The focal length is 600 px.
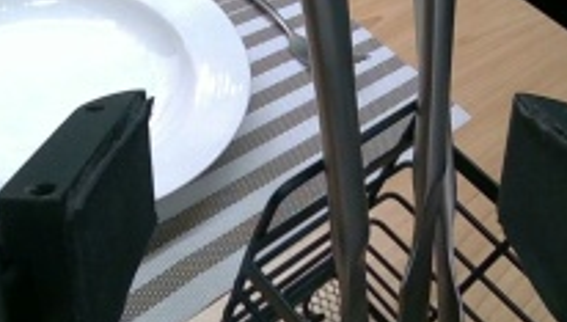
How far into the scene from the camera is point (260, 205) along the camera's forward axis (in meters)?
0.315

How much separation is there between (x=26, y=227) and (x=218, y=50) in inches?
10.79

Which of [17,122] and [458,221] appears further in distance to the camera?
[458,221]

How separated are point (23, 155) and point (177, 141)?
0.077 m

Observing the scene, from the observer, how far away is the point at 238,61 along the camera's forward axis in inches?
13.04

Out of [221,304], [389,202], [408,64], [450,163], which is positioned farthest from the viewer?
[408,64]

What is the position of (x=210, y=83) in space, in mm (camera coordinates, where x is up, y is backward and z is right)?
(42, -322, -39)

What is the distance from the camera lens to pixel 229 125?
29.9 cm

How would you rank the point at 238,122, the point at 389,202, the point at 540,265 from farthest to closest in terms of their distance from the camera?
1. the point at 389,202
2. the point at 238,122
3. the point at 540,265

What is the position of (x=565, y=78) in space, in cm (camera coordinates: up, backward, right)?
(6.4, -45.3, 21.7)

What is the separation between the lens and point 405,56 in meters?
0.426

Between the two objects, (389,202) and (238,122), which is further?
(389,202)

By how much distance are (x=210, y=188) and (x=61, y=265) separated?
0.792ft

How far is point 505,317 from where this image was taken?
1.009 feet

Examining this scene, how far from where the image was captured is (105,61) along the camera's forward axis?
0.347 metres

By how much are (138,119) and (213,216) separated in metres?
0.210

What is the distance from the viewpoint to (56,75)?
0.333 m

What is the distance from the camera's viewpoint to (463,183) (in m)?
0.360

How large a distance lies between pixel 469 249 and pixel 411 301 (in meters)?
0.162

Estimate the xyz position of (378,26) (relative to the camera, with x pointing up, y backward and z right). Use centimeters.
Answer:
(10.1, -44.3, 7.1)

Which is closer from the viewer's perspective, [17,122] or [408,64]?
[17,122]

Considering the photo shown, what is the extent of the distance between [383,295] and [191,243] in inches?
3.87

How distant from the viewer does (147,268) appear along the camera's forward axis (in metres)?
0.279
